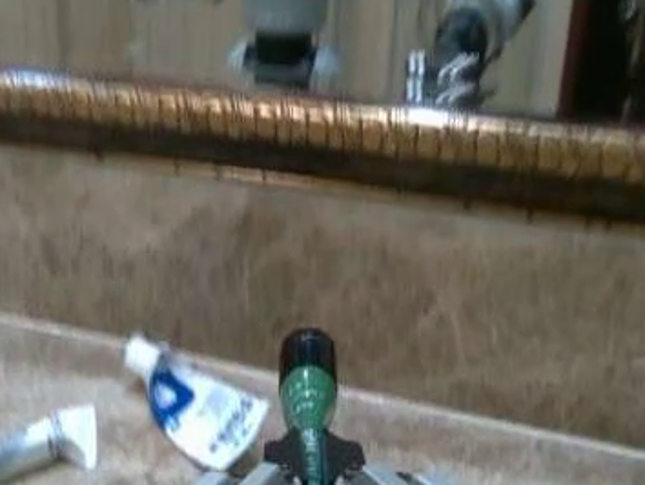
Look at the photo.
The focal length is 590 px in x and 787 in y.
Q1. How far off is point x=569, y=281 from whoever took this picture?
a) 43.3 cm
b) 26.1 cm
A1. a

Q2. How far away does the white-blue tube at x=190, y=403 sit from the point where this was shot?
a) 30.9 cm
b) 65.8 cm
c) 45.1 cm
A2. c

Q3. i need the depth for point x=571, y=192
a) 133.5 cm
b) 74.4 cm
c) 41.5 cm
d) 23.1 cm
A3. c

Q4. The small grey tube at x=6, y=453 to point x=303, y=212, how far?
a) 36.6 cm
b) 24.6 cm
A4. b

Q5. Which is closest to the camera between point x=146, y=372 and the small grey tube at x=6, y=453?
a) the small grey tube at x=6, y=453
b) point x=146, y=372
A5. a

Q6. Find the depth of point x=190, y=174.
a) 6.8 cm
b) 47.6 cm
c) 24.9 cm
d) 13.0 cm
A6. b

